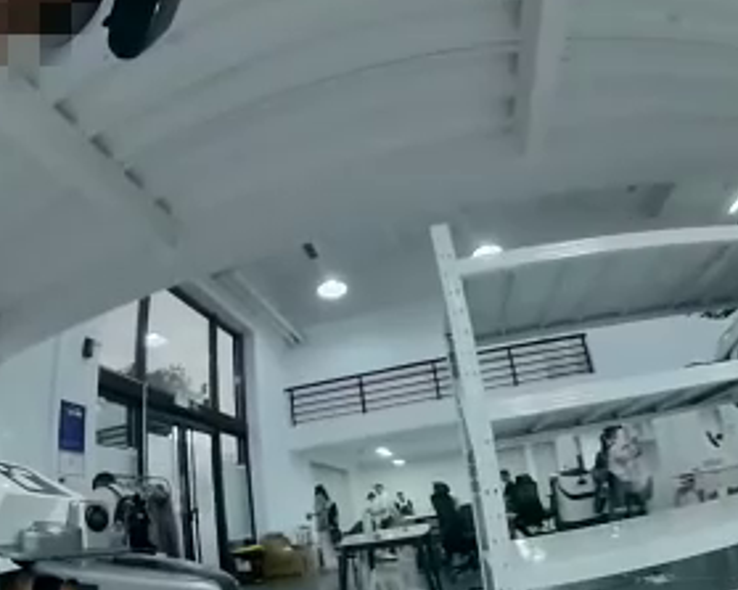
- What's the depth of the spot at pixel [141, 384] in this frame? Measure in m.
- Approximately 4.426m.
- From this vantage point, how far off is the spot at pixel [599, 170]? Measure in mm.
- Approximately 1936mm.
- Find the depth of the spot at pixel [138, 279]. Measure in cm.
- Approximately 230.5cm.
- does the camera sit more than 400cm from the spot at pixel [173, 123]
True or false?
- False.
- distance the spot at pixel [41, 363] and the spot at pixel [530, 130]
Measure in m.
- Approximately 3.945m.
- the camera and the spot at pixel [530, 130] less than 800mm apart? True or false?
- False.
